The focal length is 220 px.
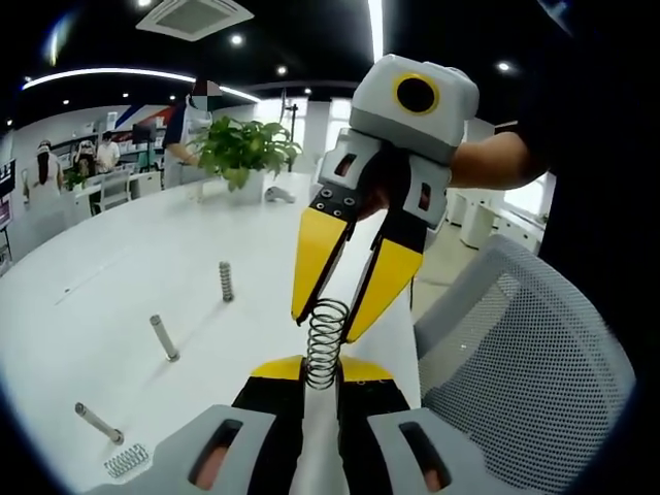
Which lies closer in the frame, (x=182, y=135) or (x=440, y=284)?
(x=182, y=135)

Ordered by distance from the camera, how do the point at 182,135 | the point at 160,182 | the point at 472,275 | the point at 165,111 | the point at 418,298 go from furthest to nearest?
the point at 165,111 → the point at 160,182 → the point at 418,298 → the point at 182,135 → the point at 472,275

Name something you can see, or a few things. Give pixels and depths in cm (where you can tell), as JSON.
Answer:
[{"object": "loose spring", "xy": [126, 461]}, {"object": "potted plant", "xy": [242, 154], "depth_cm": 63.4}, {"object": "mesh chair", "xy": [516, 351]}]

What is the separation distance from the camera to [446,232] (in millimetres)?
3816

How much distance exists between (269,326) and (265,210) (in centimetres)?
50.5

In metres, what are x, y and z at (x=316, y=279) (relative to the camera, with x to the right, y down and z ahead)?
(-0.004, 0.009, 0.084)

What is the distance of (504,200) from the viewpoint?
3.318 m

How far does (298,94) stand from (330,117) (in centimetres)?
101.7

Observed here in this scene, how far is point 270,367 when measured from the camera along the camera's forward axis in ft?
0.291

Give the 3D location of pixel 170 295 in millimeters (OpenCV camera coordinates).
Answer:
(-228, 57, 259)

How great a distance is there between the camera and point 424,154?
0.415 feet

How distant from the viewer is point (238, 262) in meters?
0.370

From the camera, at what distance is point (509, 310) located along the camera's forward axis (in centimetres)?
16.5

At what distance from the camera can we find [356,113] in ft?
0.399

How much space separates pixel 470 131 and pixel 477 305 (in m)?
5.220

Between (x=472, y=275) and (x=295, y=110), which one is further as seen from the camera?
(x=295, y=110)

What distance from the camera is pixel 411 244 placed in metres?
0.095

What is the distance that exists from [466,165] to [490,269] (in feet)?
0.416
